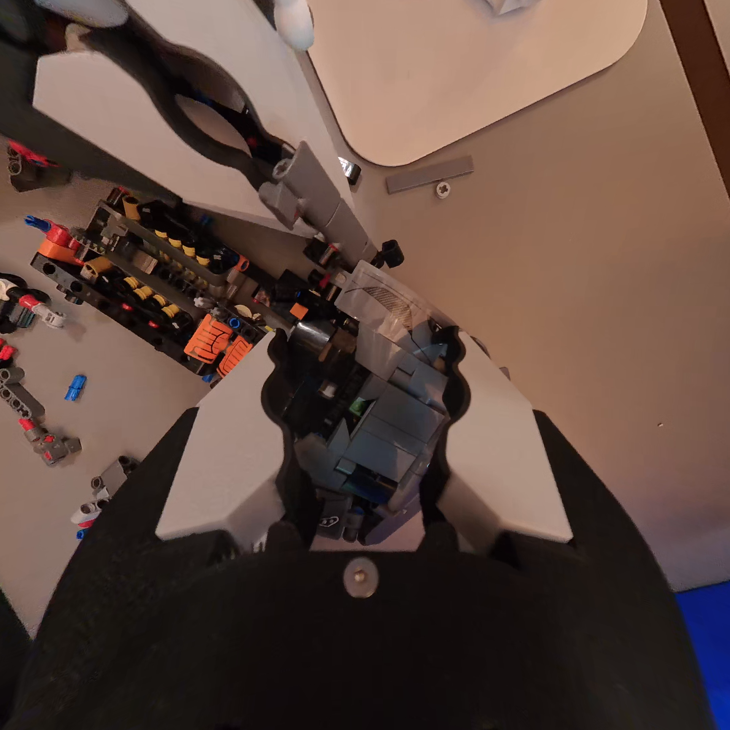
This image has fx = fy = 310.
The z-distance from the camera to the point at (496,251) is 0.18 meters.
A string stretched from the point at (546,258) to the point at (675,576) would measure 0.21 meters.
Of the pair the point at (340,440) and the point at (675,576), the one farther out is the point at (675,576).
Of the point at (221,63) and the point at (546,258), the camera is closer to the point at (221,63).
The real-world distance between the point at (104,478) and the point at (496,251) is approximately 0.27 meters.
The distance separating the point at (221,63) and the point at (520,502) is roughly 0.14 meters.
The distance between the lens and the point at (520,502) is 0.06 meters.
